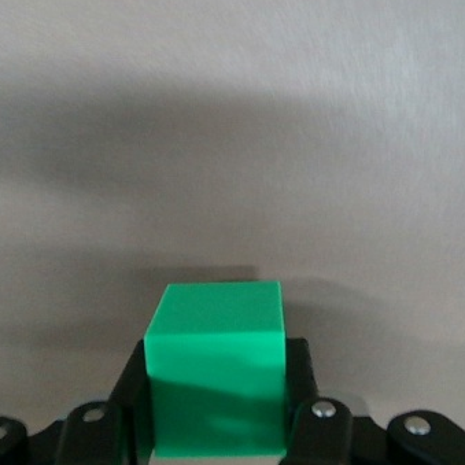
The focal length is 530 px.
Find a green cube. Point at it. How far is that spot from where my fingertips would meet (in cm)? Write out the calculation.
Where the fingertips would meet: at (222, 366), depth ≈ 16.4 cm
Green cube: at (216, 335), depth ≈ 12.7 cm
Ahead = object depth - fingertip depth = 12.7 - 16.4 = -3.7 cm
Right of the fingertips ≈ 0.1 cm
Down from the fingertips ≈ -2.1 cm
Distance = sqrt(ahead^2 + right^2 + down^2) = sqrt((-3.7)^2 + 0.1^2 + (-2.1)^2) = 4.3 cm
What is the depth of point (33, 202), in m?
0.17
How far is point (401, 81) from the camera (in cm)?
16.6
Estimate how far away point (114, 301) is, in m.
0.18
